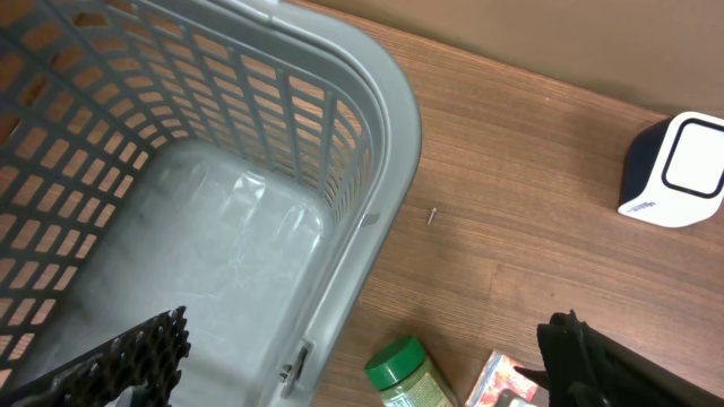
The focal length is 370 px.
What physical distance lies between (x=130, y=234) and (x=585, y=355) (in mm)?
454

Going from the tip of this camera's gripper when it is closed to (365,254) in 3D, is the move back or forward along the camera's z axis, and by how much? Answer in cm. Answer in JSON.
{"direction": "forward", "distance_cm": 7.4}

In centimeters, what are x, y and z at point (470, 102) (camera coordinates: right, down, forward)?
(14.8, -14.1, 50.5)

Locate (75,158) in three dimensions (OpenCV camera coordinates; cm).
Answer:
(-27.4, -4.3, 34.5)

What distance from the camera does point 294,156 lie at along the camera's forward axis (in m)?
0.360

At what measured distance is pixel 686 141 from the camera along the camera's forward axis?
0.421 meters

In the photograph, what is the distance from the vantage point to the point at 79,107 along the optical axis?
1.019ft

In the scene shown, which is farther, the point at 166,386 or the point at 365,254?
the point at 365,254

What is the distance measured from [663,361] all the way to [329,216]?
444 millimetres

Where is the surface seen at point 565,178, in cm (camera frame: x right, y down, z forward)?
(27.1, -3.5, 48.9)

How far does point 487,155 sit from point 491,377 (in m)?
0.271

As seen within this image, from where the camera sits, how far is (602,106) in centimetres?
51.6

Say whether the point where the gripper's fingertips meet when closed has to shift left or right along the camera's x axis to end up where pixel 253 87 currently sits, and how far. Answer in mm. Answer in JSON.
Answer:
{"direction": "left", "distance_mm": 79}

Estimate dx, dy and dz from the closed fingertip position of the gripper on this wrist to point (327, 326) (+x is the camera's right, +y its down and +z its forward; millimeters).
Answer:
(-14, 20, 66)

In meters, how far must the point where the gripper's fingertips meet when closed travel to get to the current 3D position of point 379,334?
0.355

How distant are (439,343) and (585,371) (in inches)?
14.94

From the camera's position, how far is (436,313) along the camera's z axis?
43.9 cm

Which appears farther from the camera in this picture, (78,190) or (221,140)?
(221,140)

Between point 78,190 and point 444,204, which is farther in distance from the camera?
point 444,204

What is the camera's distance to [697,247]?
480 millimetres

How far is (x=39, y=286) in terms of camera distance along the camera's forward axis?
14.04 inches

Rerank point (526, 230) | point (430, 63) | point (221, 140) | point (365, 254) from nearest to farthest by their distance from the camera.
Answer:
point (365, 254)
point (221, 140)
point (526, 230)
point (430, 63)

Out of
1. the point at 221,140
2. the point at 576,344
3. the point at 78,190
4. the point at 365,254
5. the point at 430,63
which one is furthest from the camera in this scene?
the point at 430,63

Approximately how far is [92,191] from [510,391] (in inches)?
18.93

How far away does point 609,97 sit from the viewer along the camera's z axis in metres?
0.520

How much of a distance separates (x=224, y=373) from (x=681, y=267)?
57.6 centimetres

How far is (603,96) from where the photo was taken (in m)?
0.520
